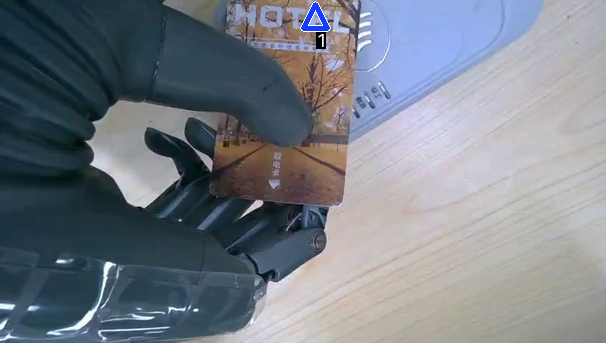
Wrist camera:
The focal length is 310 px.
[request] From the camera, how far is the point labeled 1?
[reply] 12.1 cm
